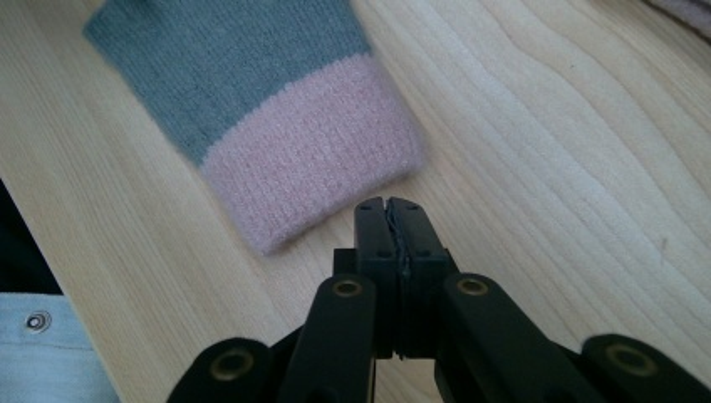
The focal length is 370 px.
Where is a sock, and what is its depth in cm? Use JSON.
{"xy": [252, 74], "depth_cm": 15.2}
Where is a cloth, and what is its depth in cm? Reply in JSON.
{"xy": [52, 373], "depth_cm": 17.0}
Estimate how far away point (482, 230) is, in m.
0.14
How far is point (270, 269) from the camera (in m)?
0.15
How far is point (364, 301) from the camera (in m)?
0.07
